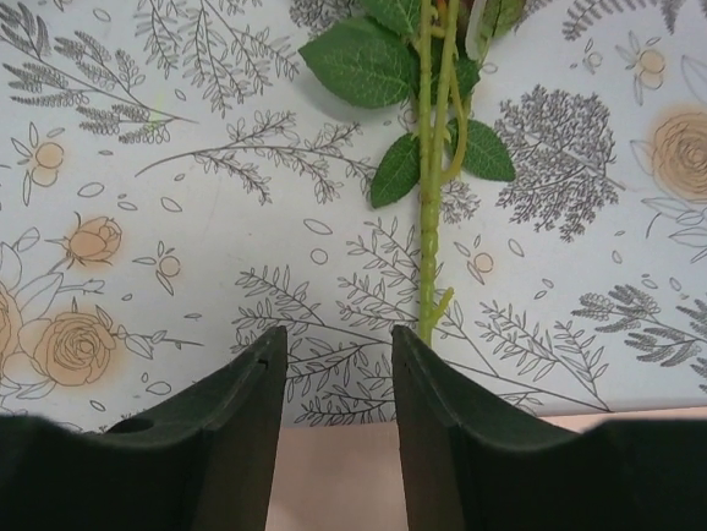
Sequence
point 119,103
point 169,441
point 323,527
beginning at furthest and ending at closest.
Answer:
1. point 119,103
2. point 323,527
3. point 169,441

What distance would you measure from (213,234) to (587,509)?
16.1 centimetres

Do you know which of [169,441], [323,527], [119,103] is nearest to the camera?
[169,441]

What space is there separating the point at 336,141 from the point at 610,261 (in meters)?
0.116

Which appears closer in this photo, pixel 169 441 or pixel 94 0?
pixel 169 441

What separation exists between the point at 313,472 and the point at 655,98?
20.1 cm

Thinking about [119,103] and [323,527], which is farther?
[119,103]

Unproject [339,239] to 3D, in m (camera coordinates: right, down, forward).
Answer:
(-0.005, -0.010, 0.181)

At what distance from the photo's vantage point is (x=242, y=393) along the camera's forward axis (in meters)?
0.090

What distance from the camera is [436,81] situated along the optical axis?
18.2 centimetres

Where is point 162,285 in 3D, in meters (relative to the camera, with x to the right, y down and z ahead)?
(-0.070, 0.007, 0.174)

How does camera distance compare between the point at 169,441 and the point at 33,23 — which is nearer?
the point at 169,441

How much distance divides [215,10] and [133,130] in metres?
0.060

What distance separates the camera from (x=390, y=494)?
6.52 inches

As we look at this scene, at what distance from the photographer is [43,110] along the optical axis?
0.183 meters

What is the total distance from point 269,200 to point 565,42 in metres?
0.139

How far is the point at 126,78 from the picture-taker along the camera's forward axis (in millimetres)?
187

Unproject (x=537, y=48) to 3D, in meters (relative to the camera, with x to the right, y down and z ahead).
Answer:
(0.076, -0.090, 0.201)

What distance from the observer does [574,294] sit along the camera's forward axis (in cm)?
18.4

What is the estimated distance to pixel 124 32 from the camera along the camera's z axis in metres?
0.190

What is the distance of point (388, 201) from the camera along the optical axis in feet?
0.597

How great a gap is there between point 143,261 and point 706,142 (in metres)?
0.228

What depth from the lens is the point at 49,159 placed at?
180mm
